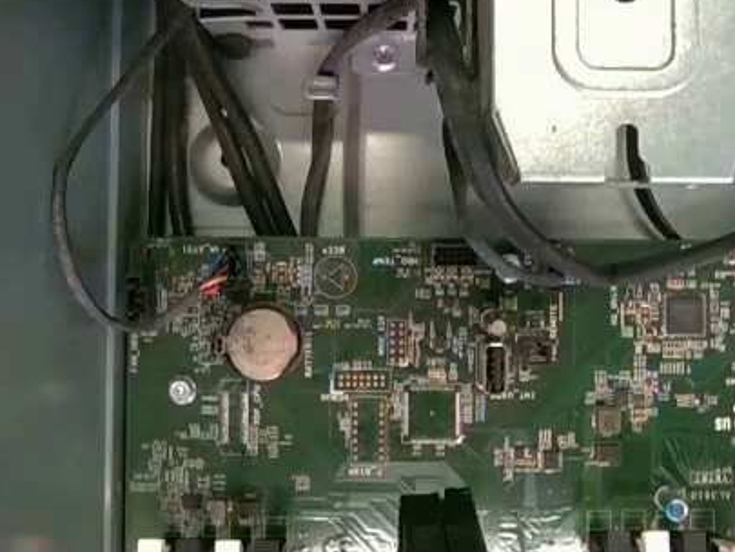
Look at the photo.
**Question:** Report the depth value at the green board at (547, 382). Measure in cm. Just the number.
**Answer:** 21.0

**Question:** Out of pixel (677, 177) and pixel (109, 449), which one is the farther away?
**Answer:** pixel (109, 449)

**Question:** When you look at this photo, can you tell me which of the two, pixel (556, 51) or pixel (313, 55), is positioned farther away from the camera that took it?
**Answer:** pixel (313, 55)

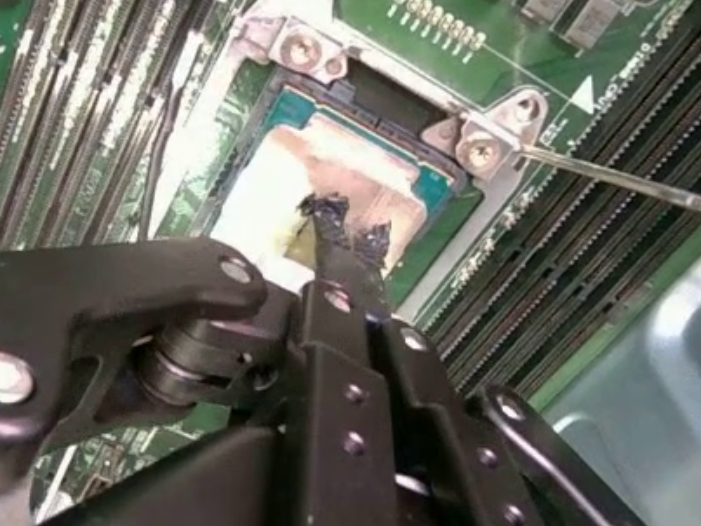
**Question:** Report the depth value at the thin locking lever at (665, 188). Measure in cm. Just the number.
**Answer:** 12.0

**Question:** Out of pixel (68, 451) and pixel (218, 371), which one is the farther away?
**Answer:** pixel (68, 451)

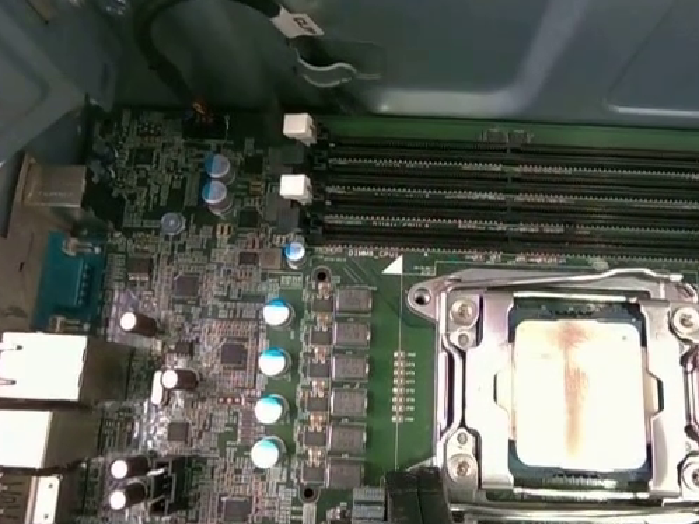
**Question:** Report the depth value at the thin metal locking lever at (568, 278). Measure in cm. Just the number.
**Answer:** 17.1

**Question:** Out of pixel (70, 53) and the cpu cover at (475, 388), which one is the farther away?
**Answer:** cpu cover at (475, 388)

